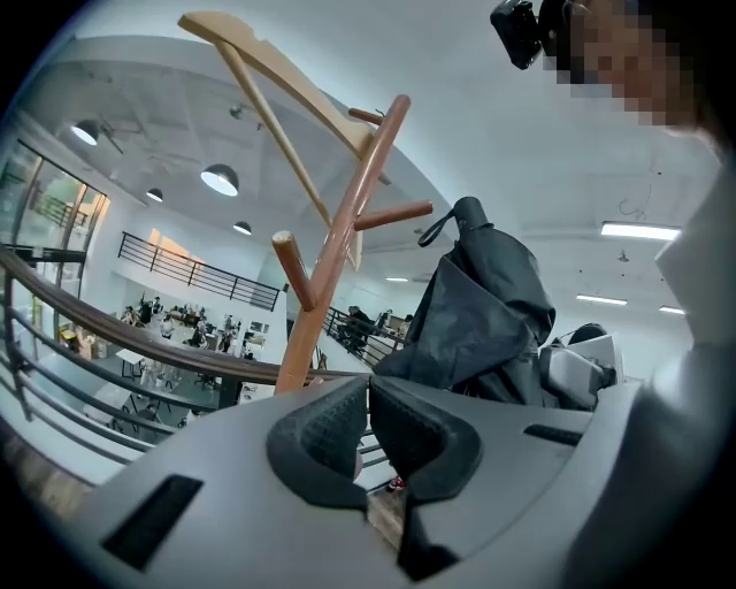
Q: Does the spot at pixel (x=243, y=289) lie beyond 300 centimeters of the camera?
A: Yes
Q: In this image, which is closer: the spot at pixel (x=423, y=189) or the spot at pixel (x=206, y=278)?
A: The spot at pixel (x=423, y=189)
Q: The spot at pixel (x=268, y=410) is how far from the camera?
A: 5.9 centimeters
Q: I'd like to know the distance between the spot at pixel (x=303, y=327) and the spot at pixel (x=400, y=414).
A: 14.1 centimeters
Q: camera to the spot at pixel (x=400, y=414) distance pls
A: 7.5 centimeters
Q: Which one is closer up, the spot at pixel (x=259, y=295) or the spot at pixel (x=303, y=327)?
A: The spot at pixel (x=303, y=327)
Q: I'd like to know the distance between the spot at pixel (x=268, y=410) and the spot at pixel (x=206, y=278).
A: 696.4 centimeters
